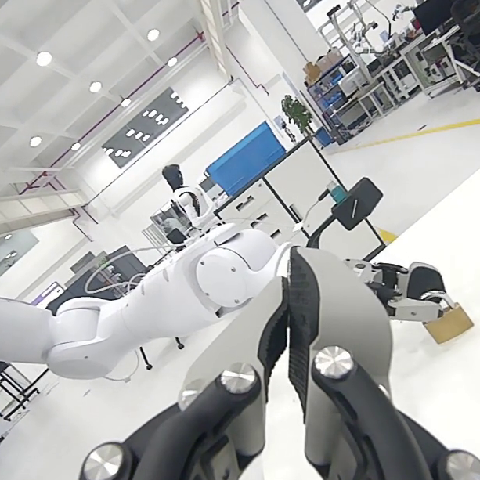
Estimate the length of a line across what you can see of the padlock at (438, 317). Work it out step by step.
Actual span ≈ 4.1 cm
Endpoints: (425, 327), (458, 304)
Apparent span = √((458 − 425)² + (327 − 304)²) = 40 px
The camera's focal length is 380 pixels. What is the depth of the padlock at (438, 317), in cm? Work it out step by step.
Distance = focal length × actual span / apparent span = 380 × 4.1 / 40 = 38.9 cm
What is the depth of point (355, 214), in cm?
39.2
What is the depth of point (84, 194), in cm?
590.5
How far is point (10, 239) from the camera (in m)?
5.467
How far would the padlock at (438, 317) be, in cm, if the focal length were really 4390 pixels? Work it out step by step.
Distance = focal length × actual span / apparent span = 4390 × 4.1 / 40 = 450.0 cm
